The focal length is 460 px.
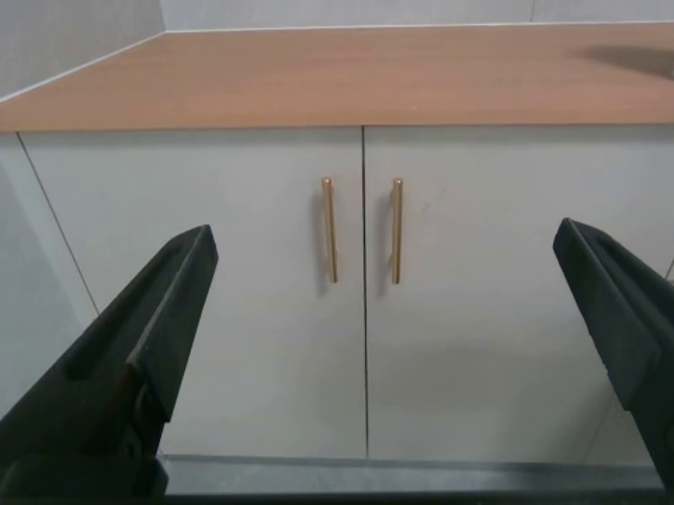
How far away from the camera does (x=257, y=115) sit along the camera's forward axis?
0.475m

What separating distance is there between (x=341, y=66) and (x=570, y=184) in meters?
0.341

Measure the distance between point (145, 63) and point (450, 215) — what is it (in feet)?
1.676

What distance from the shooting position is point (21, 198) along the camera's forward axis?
56.7 centimetres

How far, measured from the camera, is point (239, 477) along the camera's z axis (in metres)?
0.915

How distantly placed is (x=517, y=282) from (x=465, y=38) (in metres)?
0.460

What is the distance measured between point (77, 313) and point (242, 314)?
0.240 meters

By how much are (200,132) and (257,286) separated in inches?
8.51

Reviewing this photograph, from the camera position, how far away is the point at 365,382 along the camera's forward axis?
721 millimetres

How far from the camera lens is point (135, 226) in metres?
0.576

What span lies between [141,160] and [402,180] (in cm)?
29.2

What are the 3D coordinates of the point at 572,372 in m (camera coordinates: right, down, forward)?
(0.359, 0.183, 0.678)

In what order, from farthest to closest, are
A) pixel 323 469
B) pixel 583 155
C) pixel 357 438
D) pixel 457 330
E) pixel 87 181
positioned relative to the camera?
pixel 323 469 > pixel 357 438 > pixel 457 330 > pixel 87 181 > pixel 583 155

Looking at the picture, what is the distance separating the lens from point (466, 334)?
2.116 ft

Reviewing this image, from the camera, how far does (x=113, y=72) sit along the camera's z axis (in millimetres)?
660

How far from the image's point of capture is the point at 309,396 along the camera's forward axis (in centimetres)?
74.6

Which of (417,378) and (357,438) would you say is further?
(357,438)

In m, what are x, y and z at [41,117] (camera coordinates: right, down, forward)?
(-0.314, -0.144, 0.499)

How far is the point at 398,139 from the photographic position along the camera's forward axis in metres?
0.485

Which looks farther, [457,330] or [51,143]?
[457,330]

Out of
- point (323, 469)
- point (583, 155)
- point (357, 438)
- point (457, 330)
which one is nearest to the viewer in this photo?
point (583, 155)

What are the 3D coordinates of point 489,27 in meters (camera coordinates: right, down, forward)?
(0.299, -0.440, 0.883)

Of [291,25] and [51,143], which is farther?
[291,25]
